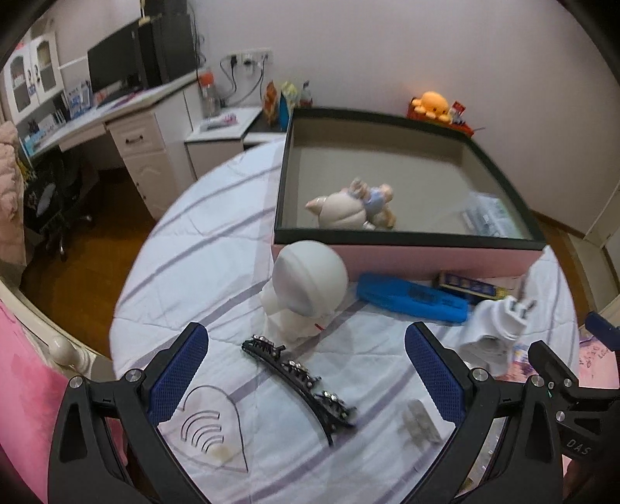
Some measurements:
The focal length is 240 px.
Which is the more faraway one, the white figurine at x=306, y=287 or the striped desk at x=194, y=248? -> the striped desk
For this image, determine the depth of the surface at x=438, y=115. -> 33.4 in
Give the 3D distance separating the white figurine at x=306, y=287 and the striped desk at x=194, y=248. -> 5.2 in
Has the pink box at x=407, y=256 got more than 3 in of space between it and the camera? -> yes
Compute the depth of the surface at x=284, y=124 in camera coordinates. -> 38.6 in
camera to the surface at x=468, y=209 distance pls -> 9.1 in
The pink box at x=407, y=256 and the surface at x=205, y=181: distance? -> 9.5 in
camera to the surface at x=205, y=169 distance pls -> 42.1 in
